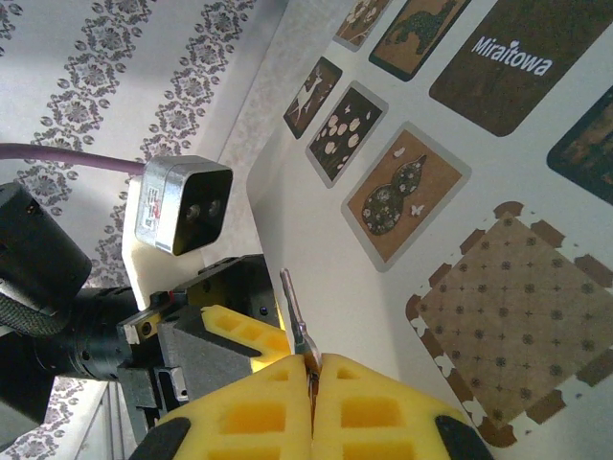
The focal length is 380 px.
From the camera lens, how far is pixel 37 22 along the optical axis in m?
0.512

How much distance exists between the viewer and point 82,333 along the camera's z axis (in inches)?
8.26

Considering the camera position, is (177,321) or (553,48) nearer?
(553,48)

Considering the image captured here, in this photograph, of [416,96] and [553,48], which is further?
[416,96]

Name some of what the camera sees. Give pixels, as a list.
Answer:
- cables (67, 152)
- key (293, 312)

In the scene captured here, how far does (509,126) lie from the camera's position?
0.091 meters

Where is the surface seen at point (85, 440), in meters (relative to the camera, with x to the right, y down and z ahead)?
(-0.377, 0.352, 0.636)

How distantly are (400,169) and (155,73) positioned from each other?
1.951 ft

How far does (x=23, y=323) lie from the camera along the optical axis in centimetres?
19.7

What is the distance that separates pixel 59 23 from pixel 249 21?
28.5cm

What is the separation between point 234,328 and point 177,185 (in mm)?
66

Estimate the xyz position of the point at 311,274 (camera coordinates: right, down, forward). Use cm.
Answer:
(0.2, 1.5, 13.8)

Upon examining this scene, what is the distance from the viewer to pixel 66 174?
564 millimetres

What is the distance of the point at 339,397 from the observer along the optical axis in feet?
0.233

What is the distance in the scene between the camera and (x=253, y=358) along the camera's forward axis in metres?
0.134

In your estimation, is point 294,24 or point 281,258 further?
point 294,24

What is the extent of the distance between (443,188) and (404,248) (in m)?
0.019

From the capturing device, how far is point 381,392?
0.237 feet
